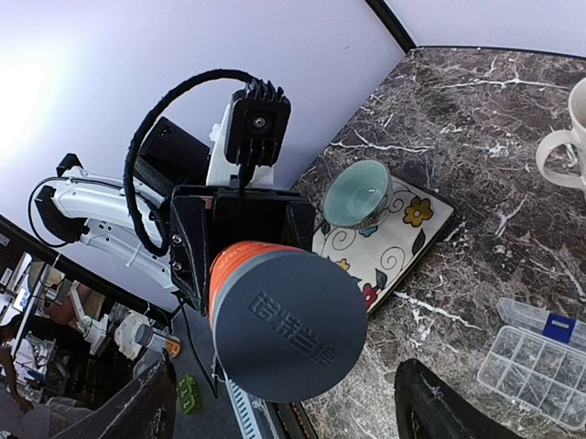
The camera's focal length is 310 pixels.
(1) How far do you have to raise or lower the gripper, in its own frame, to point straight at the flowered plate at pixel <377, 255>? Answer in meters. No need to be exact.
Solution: 0.15 down
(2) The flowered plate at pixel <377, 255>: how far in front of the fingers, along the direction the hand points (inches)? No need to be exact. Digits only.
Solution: 12
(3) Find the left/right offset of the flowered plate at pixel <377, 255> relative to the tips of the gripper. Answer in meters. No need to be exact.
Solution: 0.13 right
